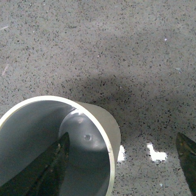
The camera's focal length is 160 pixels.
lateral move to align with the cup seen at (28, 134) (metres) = 0.07 to the left
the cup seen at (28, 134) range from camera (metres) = 0.13
